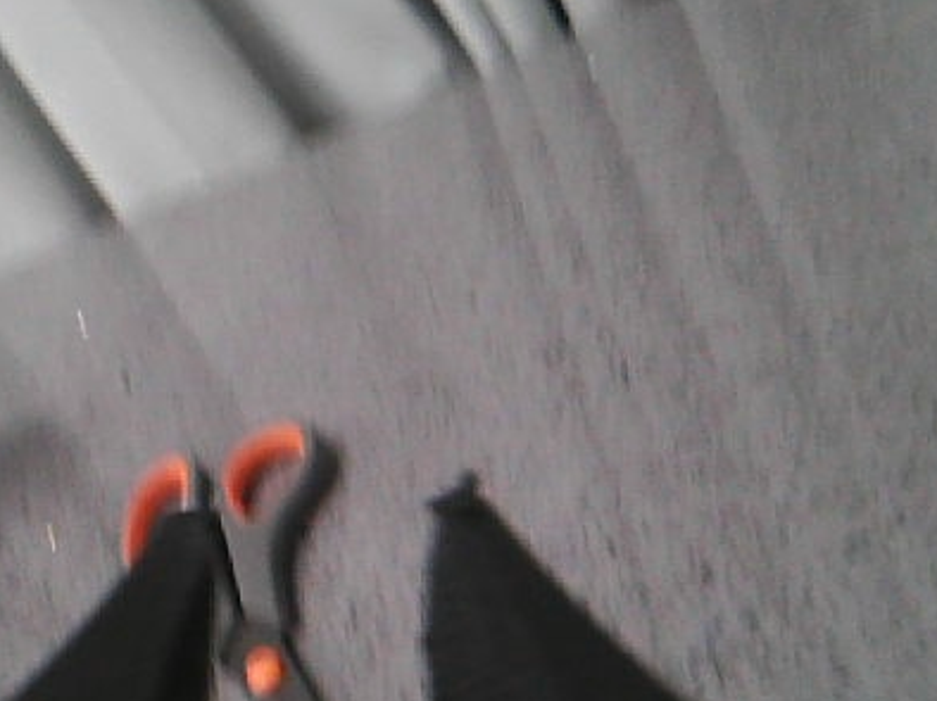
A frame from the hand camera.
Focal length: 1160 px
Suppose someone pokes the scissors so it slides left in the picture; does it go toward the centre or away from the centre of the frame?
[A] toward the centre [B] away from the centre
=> B
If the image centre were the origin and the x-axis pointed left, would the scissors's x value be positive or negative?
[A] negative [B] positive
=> B
